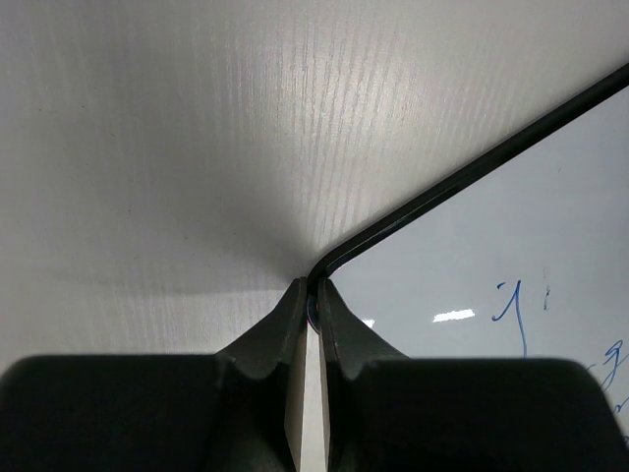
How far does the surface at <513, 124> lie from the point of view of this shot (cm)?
14.0 centimetres
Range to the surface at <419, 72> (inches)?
4.8 inches
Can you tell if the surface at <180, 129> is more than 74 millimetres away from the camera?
yes
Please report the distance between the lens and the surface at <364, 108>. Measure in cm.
12.4 centimetres
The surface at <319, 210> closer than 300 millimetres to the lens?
yes
